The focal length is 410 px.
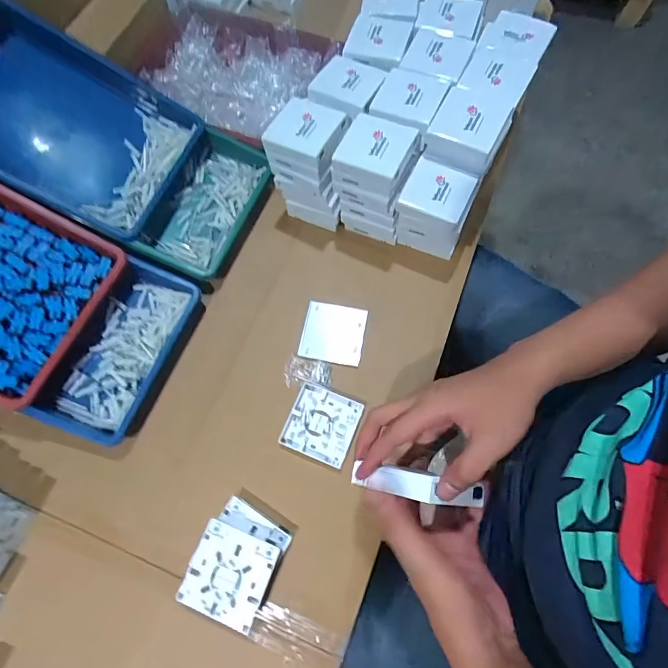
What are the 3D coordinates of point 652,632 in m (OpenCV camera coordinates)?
(0.171, 0.160, 0.219)

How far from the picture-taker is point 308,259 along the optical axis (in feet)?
2.091

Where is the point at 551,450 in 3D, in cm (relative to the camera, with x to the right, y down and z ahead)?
(21.1, 11.2, 39.4)

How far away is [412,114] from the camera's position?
530 mm

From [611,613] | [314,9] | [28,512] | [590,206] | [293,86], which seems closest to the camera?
[611,613]

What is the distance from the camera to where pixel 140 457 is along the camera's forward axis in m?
0.529

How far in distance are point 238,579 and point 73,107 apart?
2.160 ft

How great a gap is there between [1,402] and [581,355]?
0.625 metres

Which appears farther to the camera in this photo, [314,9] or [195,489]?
[314,9]

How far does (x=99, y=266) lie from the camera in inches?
21.91

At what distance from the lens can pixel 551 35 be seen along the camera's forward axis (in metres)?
0.594

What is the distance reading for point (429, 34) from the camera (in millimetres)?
582

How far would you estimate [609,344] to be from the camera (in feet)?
1.141

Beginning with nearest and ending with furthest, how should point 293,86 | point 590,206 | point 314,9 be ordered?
1. point 293,86
2. point 314,9
3. point 590,206

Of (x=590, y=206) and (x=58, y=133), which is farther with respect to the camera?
(x=590, y=206)

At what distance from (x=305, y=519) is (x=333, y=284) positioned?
1.086 feet

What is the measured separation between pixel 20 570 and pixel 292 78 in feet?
2.625

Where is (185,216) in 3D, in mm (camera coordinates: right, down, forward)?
(-229, -181, 627)

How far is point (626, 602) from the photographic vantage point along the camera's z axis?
24.5cm

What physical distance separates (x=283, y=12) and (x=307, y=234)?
1.572 feet

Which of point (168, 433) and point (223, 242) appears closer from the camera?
point (168, 433)

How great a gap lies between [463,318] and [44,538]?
62.8 cm

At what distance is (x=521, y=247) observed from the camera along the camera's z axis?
5.172ft
